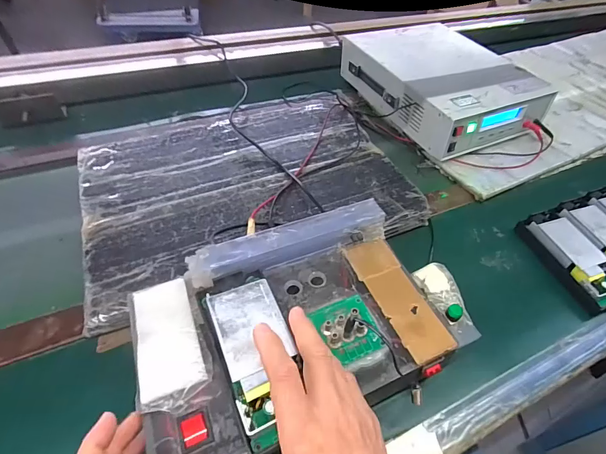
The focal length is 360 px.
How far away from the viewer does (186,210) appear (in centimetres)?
57.0

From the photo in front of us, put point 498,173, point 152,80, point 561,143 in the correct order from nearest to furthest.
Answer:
1. point 498,173
2. point 561,143
3. point 152,80

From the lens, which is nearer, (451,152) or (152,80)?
(451,152)

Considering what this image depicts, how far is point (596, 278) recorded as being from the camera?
1.505 feet

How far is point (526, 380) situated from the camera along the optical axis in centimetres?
39.2

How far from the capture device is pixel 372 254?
0.441 m

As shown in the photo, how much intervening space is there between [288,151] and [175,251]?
0.271 meters

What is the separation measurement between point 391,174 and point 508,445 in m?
0.968

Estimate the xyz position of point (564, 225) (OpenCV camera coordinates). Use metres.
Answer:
(0.415, -0.002, 0.525)

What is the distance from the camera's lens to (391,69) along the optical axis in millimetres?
700

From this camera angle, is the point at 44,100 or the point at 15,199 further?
the point at 44,100

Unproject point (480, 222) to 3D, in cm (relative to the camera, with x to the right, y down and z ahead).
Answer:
(29.8, -0.7, 57.3)

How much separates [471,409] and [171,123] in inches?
27.81

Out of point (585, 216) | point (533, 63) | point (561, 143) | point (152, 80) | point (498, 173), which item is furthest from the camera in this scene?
point (533, 63)

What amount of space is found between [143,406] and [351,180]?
0.425 meters

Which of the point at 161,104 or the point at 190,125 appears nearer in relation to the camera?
the point at 190,125

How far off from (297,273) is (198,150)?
0.353 m

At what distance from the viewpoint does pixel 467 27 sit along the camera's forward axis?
41.85 inches

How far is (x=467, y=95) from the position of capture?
63.3cm

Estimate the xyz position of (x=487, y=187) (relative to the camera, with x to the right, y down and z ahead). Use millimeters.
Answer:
(327, -69, 603)

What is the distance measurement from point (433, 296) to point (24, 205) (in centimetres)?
65.4

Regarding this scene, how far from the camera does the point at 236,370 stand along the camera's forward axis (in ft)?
1.045

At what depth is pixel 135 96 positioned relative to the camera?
0.811m
